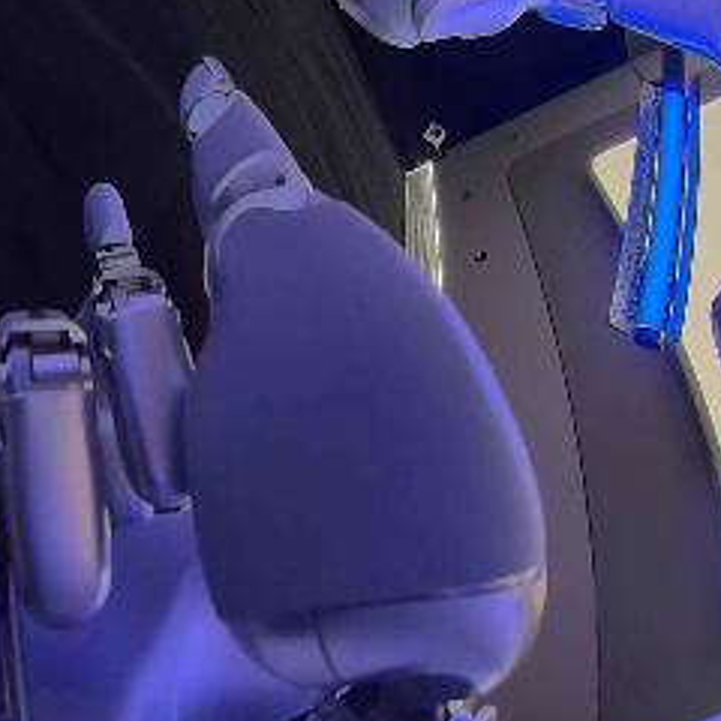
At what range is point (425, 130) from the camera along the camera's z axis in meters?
2.707

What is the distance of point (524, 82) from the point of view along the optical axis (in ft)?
8.495

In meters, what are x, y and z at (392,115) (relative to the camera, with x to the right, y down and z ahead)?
(0.282, -1.324, 2.635)

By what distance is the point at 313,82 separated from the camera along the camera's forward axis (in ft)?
5.541

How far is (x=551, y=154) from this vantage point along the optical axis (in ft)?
7.360

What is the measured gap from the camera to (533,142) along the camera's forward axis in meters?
2.390

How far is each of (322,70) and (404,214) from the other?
96.3 cm

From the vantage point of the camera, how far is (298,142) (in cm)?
144.2

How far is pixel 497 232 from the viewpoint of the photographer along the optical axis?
203.8 centimetres

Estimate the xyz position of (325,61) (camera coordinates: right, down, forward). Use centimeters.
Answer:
(-11.4, -125.4, 191.2)

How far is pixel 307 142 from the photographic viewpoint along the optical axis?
1510mm

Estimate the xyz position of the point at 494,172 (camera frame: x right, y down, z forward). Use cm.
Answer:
(85.6, -86.0, 236.8)

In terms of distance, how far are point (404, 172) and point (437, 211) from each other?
56.6cm

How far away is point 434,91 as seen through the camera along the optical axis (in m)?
2.584
